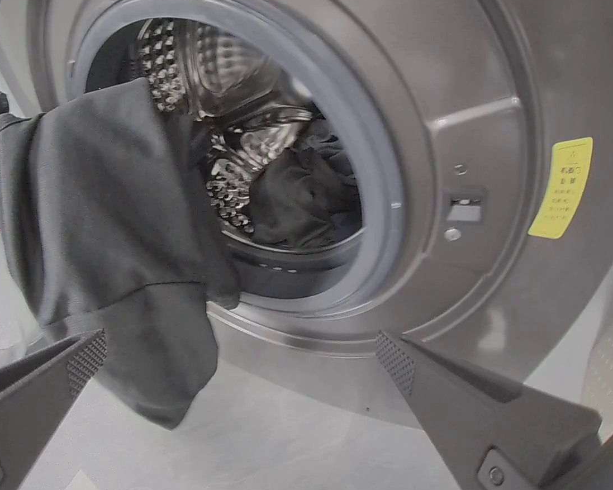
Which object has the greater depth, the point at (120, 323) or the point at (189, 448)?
the point at (189, 448)
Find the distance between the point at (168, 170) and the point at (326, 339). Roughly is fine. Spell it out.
twenty-five centimetres
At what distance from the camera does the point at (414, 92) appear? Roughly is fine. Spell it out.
twelve centimetres
